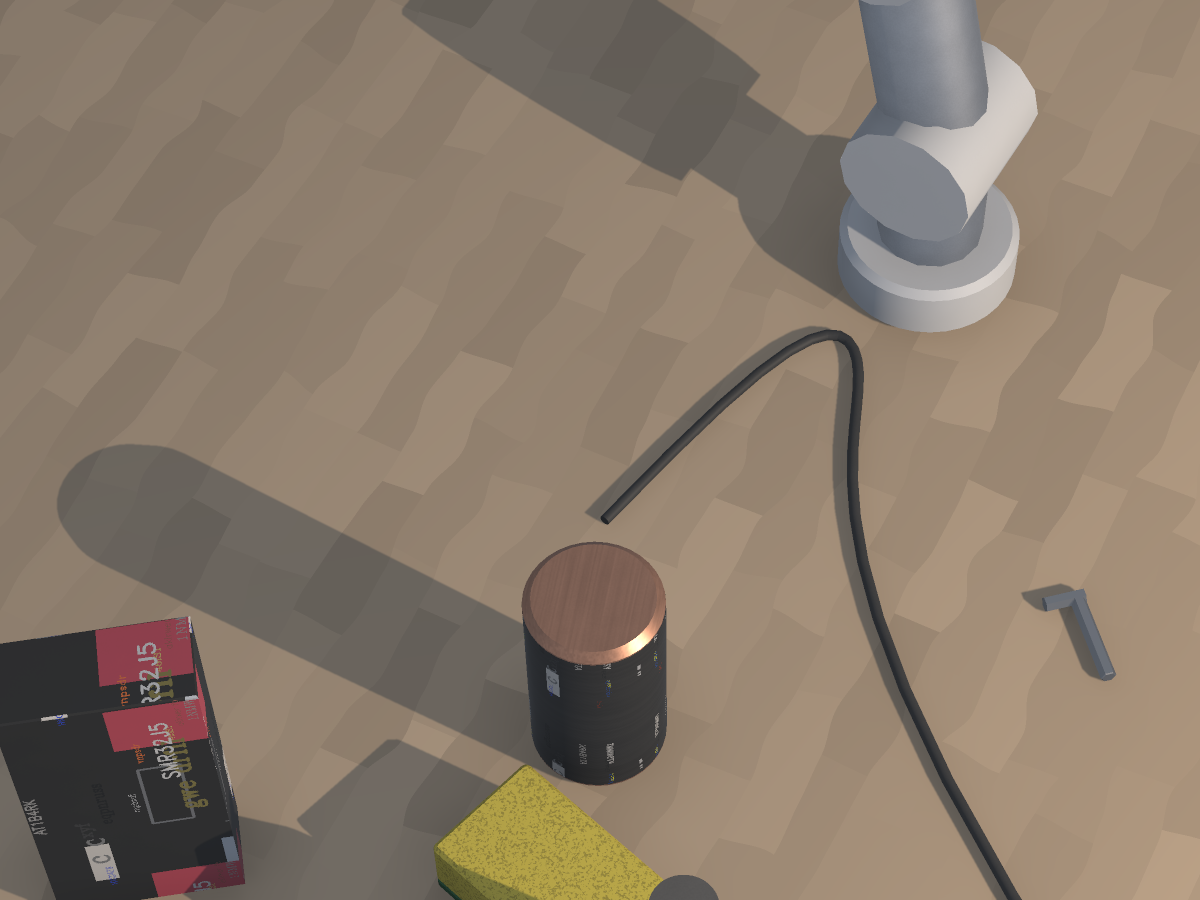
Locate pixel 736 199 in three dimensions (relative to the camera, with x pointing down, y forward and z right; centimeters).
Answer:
(-13.8, 169.2, 7.5)

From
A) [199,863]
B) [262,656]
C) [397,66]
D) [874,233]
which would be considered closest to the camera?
[199,863]

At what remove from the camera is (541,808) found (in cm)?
143.7

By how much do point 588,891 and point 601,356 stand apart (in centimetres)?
33.5

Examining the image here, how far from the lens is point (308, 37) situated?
1767mm

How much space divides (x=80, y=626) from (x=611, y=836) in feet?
0.99

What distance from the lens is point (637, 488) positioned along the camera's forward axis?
1.58 m

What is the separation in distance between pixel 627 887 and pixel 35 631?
341mm

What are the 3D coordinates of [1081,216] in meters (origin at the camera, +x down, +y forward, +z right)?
(-0.127, 1.680, 0.263)

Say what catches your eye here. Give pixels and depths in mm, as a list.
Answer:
- can (596,662): 1387 mm

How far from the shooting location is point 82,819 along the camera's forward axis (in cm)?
138.4

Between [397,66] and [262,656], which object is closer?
[262,656]

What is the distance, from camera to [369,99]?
1739mm

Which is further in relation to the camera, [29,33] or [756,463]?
[29,33]

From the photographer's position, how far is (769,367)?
162.1cm

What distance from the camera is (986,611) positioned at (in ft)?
5.04

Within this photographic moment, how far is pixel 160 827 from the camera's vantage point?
1402 mm

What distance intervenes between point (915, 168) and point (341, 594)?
0.36 meters
